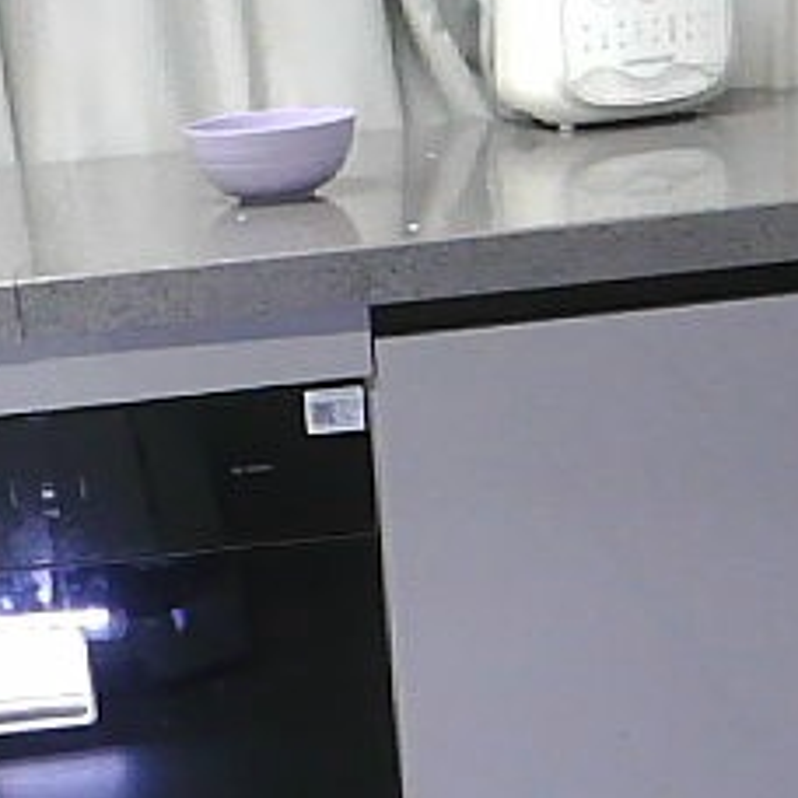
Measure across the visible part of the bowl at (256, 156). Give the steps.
Physical span: about 11.9 cm
Opposite edges: (197, 162), (347, 147)
Span in the image = sqrt((347 - 197)^2 + (162 - 147)^2) = 151 px
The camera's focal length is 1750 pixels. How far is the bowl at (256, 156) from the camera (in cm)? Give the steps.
Distance = focal length * physical span / span in the image = 1750 * 11.9 / 151 = 137.9 cm
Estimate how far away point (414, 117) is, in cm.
167.8
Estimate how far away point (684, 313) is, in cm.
116.1
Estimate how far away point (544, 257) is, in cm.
113.4
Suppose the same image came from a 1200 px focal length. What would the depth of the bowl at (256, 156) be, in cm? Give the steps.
Distance = focal length * physical span / span in the image = 1200 * 11.9 / 151 = 94.6 cm
